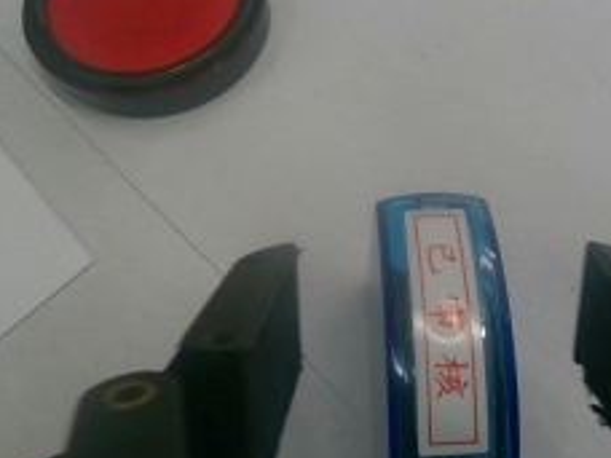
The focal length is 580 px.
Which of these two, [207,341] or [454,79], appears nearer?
[207,341]

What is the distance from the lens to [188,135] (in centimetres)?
17.2

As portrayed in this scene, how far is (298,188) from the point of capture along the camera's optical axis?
0.161 m

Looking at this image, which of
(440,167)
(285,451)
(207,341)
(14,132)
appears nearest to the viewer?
(207,341)

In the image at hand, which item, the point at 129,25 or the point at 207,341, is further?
the point at 129,25

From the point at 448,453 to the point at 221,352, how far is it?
3.6 centimetres

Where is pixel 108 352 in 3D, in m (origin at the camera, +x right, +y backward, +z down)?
(-0.048, -0.150, 0.031)

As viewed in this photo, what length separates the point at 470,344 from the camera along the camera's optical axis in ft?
0.268

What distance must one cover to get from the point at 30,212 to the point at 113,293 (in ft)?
0.112

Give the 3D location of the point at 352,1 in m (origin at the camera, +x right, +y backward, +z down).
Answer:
(0.015, -0.184, -0.071)

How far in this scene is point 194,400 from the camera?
0.072 meters

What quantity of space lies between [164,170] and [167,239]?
2.1cm

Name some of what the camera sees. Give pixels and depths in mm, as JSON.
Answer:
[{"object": "blue stamp", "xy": [446, 341], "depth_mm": 82}]

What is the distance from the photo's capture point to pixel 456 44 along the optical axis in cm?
17.3

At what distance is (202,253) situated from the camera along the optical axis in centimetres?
15.7

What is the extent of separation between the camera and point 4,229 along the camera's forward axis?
0.167 meters

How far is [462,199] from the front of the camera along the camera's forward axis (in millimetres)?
95
